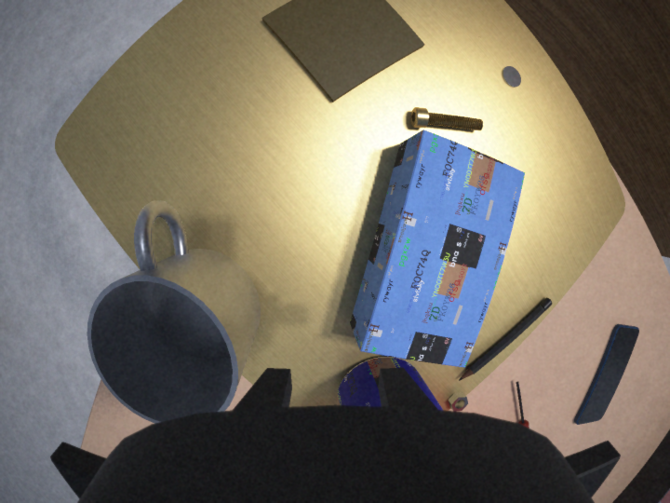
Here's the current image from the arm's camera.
**Question:** Pick the farther one: the nut at (461,403) or the coin at (511,76).
A. the coin
B. the nut
**Answer:** B

**Question:** Which is more close to camera, the mug at (171,331) or the phone at (608,373)?
A. the mug
B. the phone
**Answer:** A

**Question:** Say the depth of the box at (435,251).
A. 98 millimeters
B. 188 millimeters
C. 51 millimeters
**Answer:** B

**Question:** What is the distance between the camera and the pencil at (507,339)?
A. 24 millimeters
B. 116 millimeters
C. 53 millimeters
D. 254 millimeters
**Answer:** D

**Question:** how far away is the tile at (342,39) from the camera in this shot
A. 97 millimeters
B. 205 millimeters
C. 431 millimeters
D. 907 millimeters
**Answer:** B

**Question:** Where along the depth axis is the bolt at (443,120), counting from the camera?
A. 470 millimeters
B. 216 millimeters
**Answer:** B

**Question:** Please compute the straight-line distance between the phone at (608,373) and the bolt at (443,120).
A. 790 millimeters
B. 1150 millimeters
C. 542 millimeters
D. 372 millimeters
**Answer:** D

